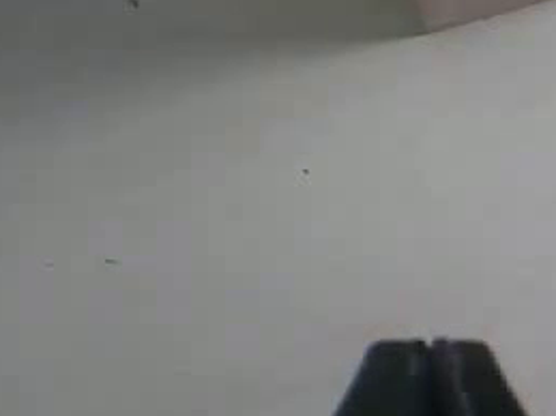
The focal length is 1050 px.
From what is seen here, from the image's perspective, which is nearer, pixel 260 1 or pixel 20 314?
pixel 20 314

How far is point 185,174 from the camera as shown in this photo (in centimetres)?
35.4

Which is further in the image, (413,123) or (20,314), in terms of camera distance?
(413,123)

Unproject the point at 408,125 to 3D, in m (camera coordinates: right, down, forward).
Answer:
(0.045, -0.029, 0.366)

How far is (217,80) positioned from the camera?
36.1 cm

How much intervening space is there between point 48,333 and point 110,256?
0.029 metres

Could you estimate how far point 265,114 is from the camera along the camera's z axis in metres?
0.361

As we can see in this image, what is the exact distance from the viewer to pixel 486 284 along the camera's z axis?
0.358 metres

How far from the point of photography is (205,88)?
0.360m

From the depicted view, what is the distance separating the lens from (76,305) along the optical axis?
343 millimetres

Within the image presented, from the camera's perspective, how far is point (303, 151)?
1.181ft

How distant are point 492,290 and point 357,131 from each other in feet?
0.235

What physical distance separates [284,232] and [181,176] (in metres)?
0.038

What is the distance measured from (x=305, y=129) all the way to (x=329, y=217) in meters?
0.031

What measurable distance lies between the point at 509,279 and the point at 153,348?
120mm

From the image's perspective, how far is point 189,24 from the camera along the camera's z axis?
363mm

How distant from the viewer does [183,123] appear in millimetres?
357

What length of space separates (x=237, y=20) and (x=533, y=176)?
117 millimetres

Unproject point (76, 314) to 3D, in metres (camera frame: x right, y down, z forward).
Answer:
(-0.061, 0.032, 0.342)

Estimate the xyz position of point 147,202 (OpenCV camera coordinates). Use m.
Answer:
(-0.042, -0.002, 0.351)
